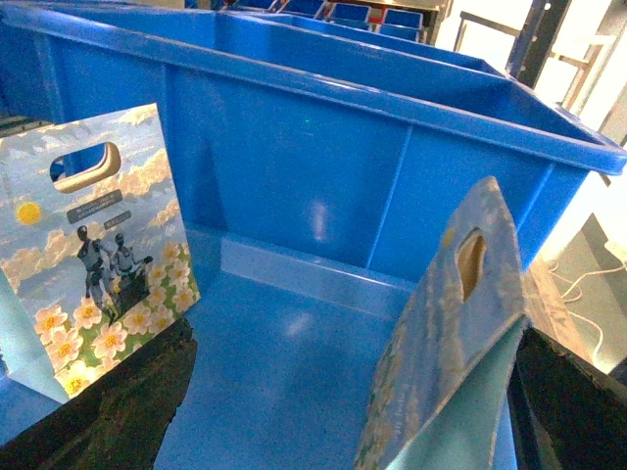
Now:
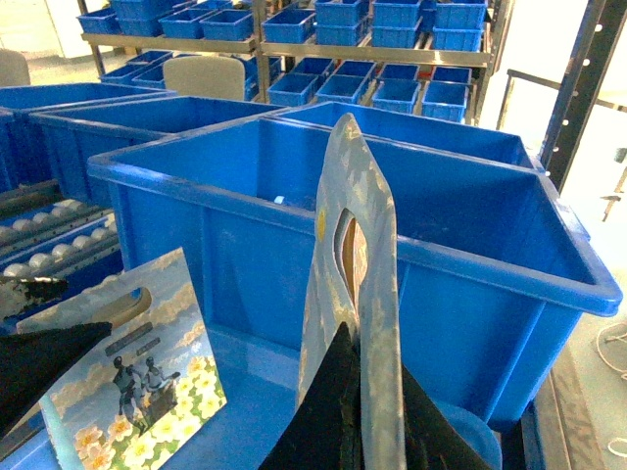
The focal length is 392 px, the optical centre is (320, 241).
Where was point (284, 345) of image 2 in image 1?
[263, 238]
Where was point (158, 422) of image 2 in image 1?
[129, 312]
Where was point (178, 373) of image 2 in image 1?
[151, 258]
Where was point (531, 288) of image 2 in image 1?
[542, 147]
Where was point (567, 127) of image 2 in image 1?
[534, 45]
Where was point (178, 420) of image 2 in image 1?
[151, 312]
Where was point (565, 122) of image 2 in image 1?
[533, 39]
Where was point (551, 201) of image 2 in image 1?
[532, 96]
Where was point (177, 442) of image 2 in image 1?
[151, 335]
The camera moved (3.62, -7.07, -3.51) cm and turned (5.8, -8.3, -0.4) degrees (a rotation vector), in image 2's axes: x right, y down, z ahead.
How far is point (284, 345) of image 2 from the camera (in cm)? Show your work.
In image 1: (263, 238)
Lens distortion: small
With the camera's turn undone = (263, 238) rotated by (-5.8, 8.3, 0.4) degrees = (320, 277)
Shift in y = 277 - 345 = -68 px
Pixels from centre = 277 - 241 = 36 px
Depth = (focal length * move down - pixels from centre * move ahead) / shift = (392 * (-7.07) - 36 * (-3.51)) / (-68) = (-2771.44 - (-126.36)) / (-68) = -2645.08 / (-68) = 38.9 cm
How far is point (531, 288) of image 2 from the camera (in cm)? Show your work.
In image 1: (542, 147)
Lens distortion: small
With the camera's turn undone = (542, 147) rotated by (-5.8, 8.3, 0.4) degrees = (619, 183)
Shift in y = 183 - 288 = -105 px
Pixels from centre = 183 - 241 = -58 px
Depth = (focal length * move down - pixels from centre * move ahead) / shift = (392 * (-7.07) - (-58) * (-3.51)) / (-105) = (-2771.44 - 203.58) / (-105) = -2975.02 / (-105) = 28.3 cm
